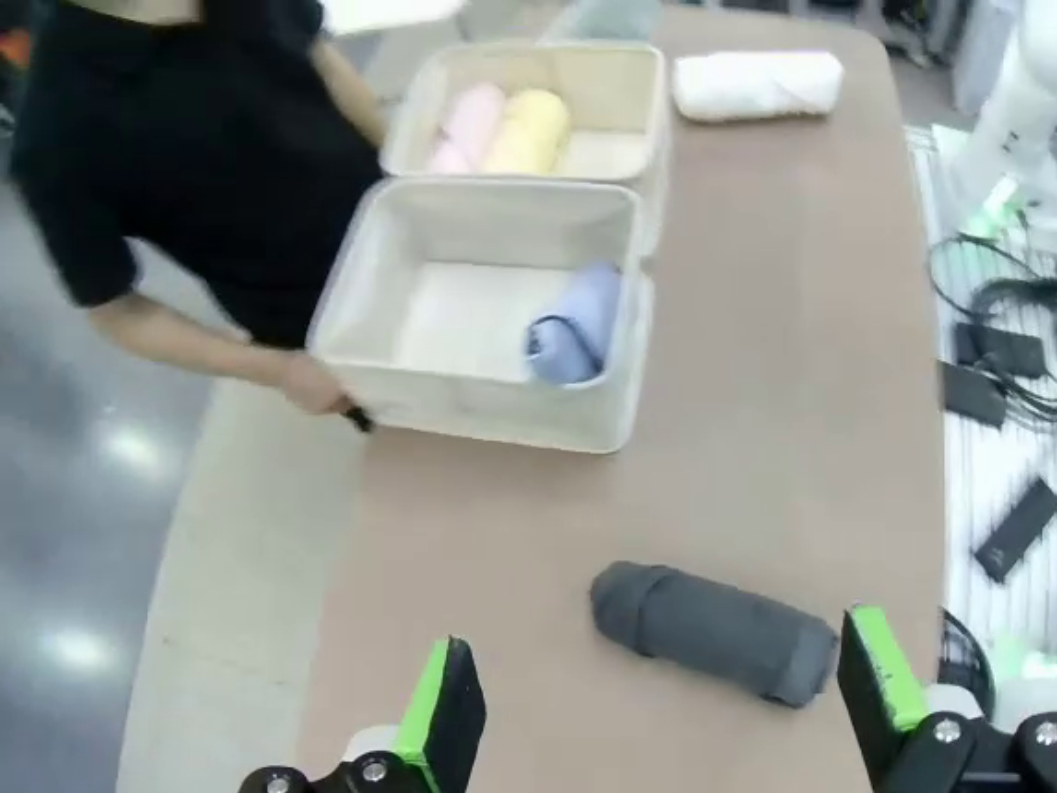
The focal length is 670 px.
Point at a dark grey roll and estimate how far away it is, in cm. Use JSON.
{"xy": [712, 635], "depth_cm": 51.5}
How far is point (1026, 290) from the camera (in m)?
0.816
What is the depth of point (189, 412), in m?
1.774
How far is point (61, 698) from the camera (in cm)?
150.5
